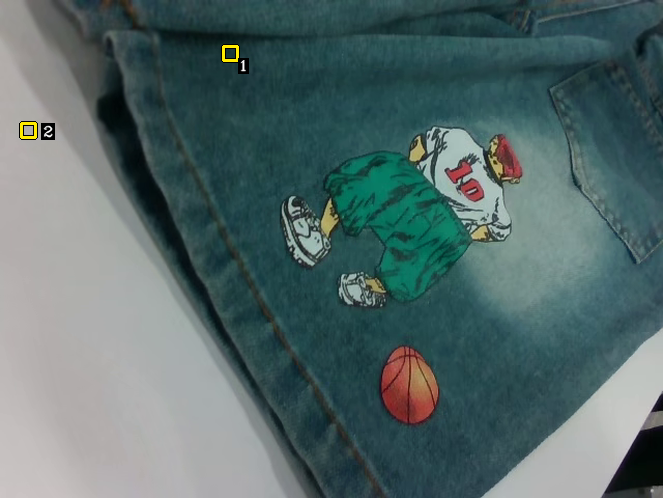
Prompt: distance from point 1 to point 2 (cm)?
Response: 6.8 centimeters

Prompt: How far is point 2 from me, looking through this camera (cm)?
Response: 16.7 centimeters

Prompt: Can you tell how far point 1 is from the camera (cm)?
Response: 20.5 centimeters

